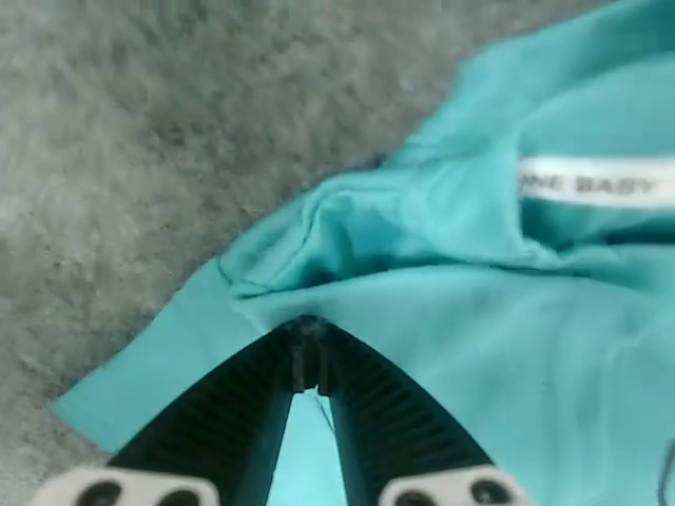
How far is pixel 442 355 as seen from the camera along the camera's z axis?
0.428 ft

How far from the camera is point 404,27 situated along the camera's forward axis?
9.7cm

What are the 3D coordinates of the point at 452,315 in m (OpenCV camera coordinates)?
(0.027, 0.016, 0.123)

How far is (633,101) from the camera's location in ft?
0.323

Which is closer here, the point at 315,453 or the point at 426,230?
the point at 426,230

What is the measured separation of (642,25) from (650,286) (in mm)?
58

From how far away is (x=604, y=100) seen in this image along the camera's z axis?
9.8 cm

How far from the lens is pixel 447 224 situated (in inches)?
4.17

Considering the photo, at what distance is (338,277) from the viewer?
0.396 ft

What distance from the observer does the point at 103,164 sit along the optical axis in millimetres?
116

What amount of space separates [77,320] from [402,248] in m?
0.100

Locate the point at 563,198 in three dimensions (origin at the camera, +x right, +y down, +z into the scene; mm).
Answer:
(46, -12, 102)

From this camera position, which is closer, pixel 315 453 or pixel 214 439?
pixel 214 439

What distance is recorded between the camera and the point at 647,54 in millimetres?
97

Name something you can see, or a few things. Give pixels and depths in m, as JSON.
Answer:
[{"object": "teal shirt", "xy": [506, 349], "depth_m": 0.129}]

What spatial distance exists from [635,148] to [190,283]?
113 millimetres

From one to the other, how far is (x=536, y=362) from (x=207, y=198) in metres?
0.098

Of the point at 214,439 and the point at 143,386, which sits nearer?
the point at 214,439
